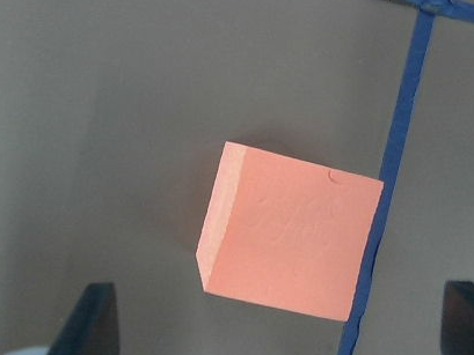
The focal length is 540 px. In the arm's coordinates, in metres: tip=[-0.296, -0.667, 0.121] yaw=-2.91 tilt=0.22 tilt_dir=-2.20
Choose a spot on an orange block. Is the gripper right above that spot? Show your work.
Orange block: at (287, 223)
Going straight down, the gripper lands at: (246, 256)
Error right in the image ≈ 0.017 m
Error up in the image ≈ 0.012 m
Image right, in the arm's axes = (cos(yaw), sin(yaw)) = (cos(-2.91), sin(-2.91)) = (-0.973, -0.230)
Image up, in the arm's axes = (-sin(yaw), cos(yaw)) = (0.230, -0.973)
Move = error right * image right + error up * image up = 0.017 * (-0.973, -0.230) + 0.012 * (0.230, -0.973) = (-0.014, -0.016) m
Target = tip + move = (-0.296, -0.667) + (-0.014, -0.016) = (-0.310, -0.683) m
Distance to move = sqrt((-0.014)^2 + (-0.016)^2) = 0.021 m
Lined up (within 0.02 m)? 0.021 >= 0.02, so no
